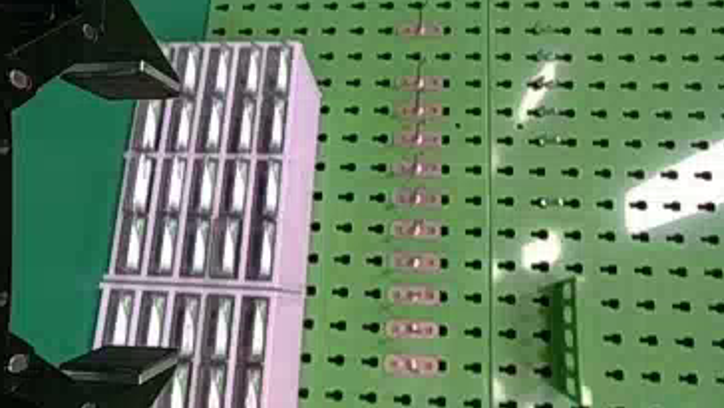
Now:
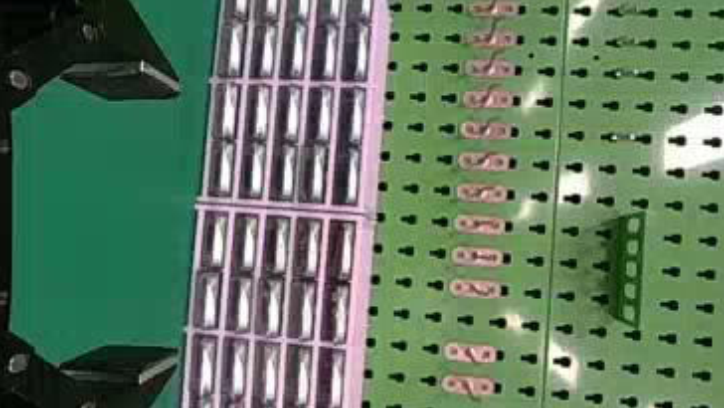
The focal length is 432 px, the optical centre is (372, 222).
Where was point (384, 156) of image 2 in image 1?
[315, 227]
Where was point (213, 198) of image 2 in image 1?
[121, 275]
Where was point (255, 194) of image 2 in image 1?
[165, 270]
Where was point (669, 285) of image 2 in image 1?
[612, 353]
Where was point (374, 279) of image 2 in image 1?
[305, 358]
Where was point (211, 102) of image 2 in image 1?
[125, 176]
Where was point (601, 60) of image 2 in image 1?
[525, 129]
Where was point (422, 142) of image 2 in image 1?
[353, 212]
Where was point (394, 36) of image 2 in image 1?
[324, 109]
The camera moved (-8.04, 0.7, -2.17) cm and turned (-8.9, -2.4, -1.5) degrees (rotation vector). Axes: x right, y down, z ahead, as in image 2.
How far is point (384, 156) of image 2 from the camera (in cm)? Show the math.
Match in image 1: (315, 227)
Lens distortion: small
Corrected for the turn = (315, 227) rotated by (8.9, 2.4, 1.5) degrees = (334, 158)
Parallax in x = 334 - 384 = -50 px
Pixels from centre = 334 - 372 = -38 px
Depth = (focal length * move right - pixels from centre * move ahead) / parallax = (432 * (-8.04) - (-38) * (-2.17)) / (-50) = (-3473.28 - 82.46) / (-50) = -3555.74 / (-50) = 71.1 cm
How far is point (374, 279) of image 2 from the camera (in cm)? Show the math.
Match in image 1: (305, 358)
Lens distortion: small
Corrected for the turn = (305, 358) rotated by (8.9, 2.4, 1.5) degrees = (323, 285)
Parallax in x = 323 - 374 = -51 px
Pixels from centre = 323 - 372 = -49 px
Depth = (focal length * move right - pixels from centre * move ahead) / parallax = (432 * (-8.04) - (-49) * (-2.17)) / (-51) = (-3473.28 - 106.33) / (-51) = -3579.61 / (-51) = 70.2 cm
